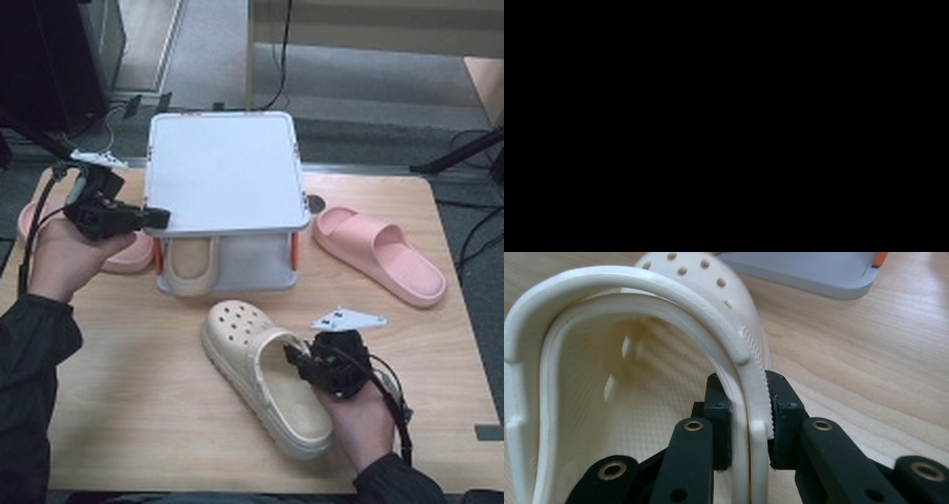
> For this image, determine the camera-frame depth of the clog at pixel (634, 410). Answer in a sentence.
Looking through the camera, the clog at pixel (634, 410) is about 18.0 cm away.
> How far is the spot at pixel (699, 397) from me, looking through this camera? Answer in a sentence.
As far as I can tell, the spot at pixel (699, 397) is 17.3 cm from the camera.
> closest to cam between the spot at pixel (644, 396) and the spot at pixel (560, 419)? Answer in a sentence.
Of the spot at pixel (644, 396) and the spot at pixel (560, 419), the lower depth value goes to the spot at pixel (560, 419).
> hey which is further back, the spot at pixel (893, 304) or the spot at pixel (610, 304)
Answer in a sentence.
Of the pair the spot at pixel (893, 304) and the spot at pixel (610, 304), the one farther out is the spot at pixel (893, 304).
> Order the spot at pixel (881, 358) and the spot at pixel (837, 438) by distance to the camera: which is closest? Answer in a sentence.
Comparing the spot at pixel (881, 358) with the spot at pixel (837, 438), the nearer to the camera is the spot at pixel (837, 438).
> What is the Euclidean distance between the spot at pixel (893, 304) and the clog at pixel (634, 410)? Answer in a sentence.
Between the spot at pixel (893, 304) and the clog at pixel (634, 410), the distance is 22.6 cm.
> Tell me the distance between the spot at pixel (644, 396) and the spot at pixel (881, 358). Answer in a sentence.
The estimated distance from the spot at pixel (881, 358) to the spot at pixel (644, 396) is 18.3 cm.
